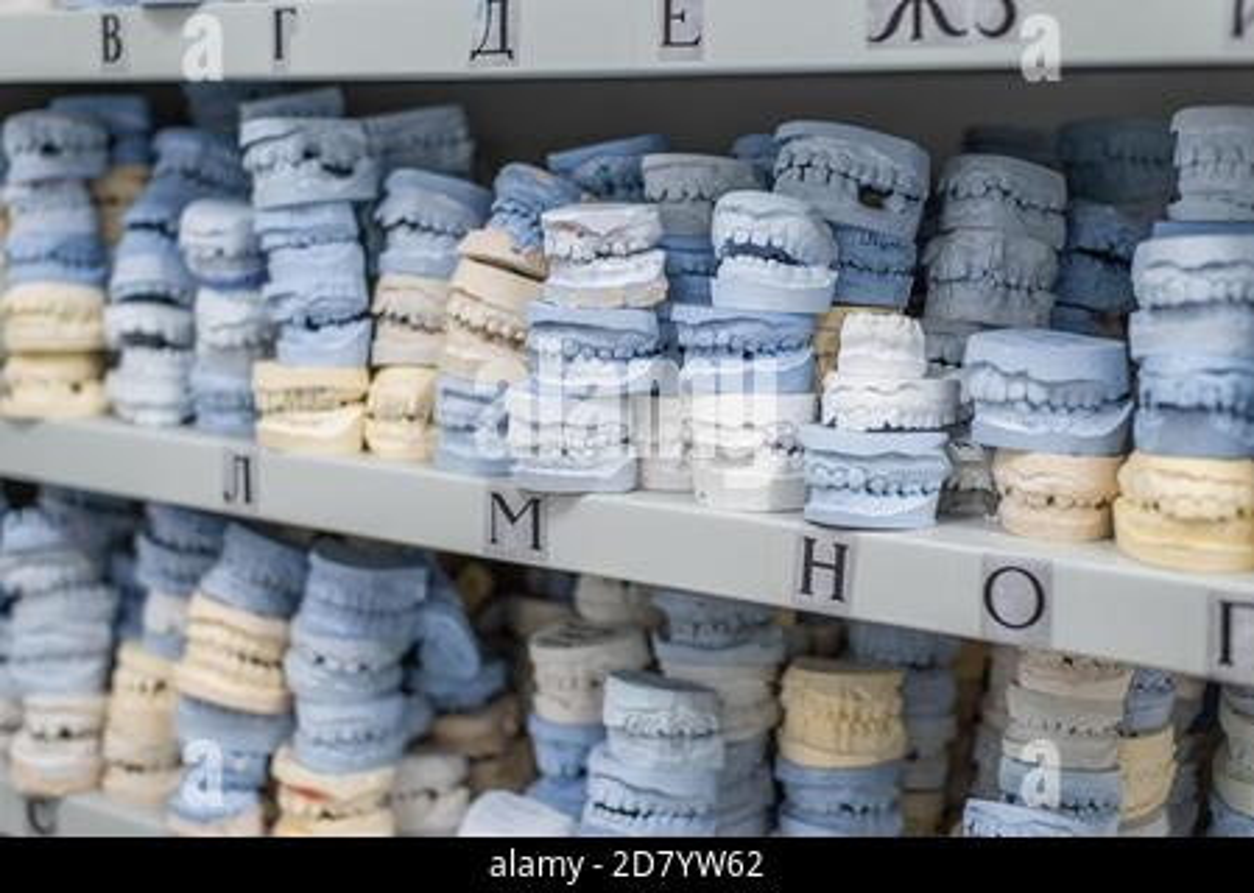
How far is the stack of dental casts at (311, 280) from me, looking through this camera? Use cm.
122.3
how far away is the gray plaster dental cast at (1048, 392) from the stack of dental casts at (311, 280)
Use cm.
37.3
Along the viewing direction, how far away is the gray plaster dental cast at (1048, 392)? Use cm.
105.9
